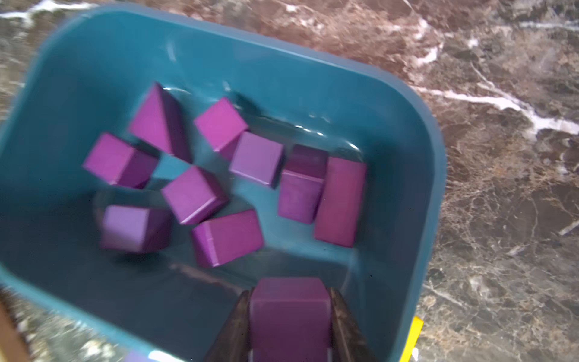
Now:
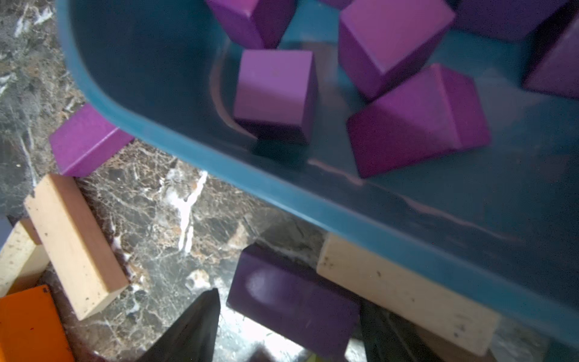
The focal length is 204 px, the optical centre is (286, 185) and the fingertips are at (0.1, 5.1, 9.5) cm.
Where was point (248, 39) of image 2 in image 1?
[121, 187]
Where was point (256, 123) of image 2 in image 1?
[114, 249]
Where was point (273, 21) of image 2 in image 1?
[138, 175]
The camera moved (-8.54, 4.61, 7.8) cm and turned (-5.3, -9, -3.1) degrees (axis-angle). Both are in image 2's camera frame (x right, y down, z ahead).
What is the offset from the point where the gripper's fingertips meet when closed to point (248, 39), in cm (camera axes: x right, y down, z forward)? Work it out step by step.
Match in image 1: (121, 187)
Lens distortion: small, but non-square pixels can throw off triangulation
Depth ~ 10.6 cm
Right of the camera ~ -2.0 cm
Down from the camera ~ -7.1 cm
Offset = (right, down, depth) - fingertips = (-2.0, -7.1, 10.6) - (0.1, 5.1, 9.5) = (-2.1, -12.2, 1.1) cm
Would closing now pinch that exact spot? no
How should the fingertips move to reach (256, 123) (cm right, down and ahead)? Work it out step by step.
Match in image 1: (114, 249)
Lens distortion: small, but non-square pixels can throw off triangulation
Depth ~ 8.7 cm
Right of the camera = (x - centre x) * depth / focal length = (256 - 286) * 8.7 / 204 = -1.3 cm
Down from the camera = (y - centre y) * depth / focal length = (123 - 185) * 8.7 / 204 = -2.6 cm
Offset = (right, down, depth) - fingertips = (-1.3, -2.6, 8.7) - (0.1, 5.1, 9.5) = (-1.4, -7.7, -0.8) cm
Would closing now pinch that exact spot? no
